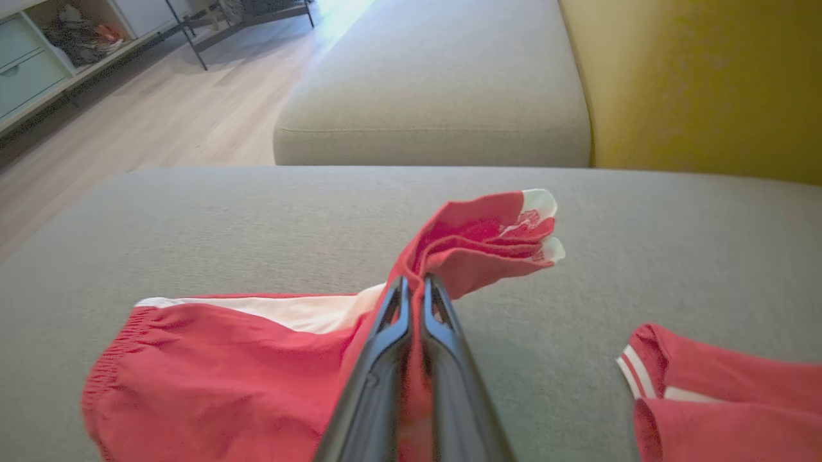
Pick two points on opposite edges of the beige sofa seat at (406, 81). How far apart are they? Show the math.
True size ≈ 52.0 cm
Opposite edges: (301, 81), (581, 83)
Size in the image = √((581 − 301)² + (83 − 81)²) = 280 px
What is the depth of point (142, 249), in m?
0.344
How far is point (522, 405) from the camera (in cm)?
20.1
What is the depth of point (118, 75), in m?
2.016
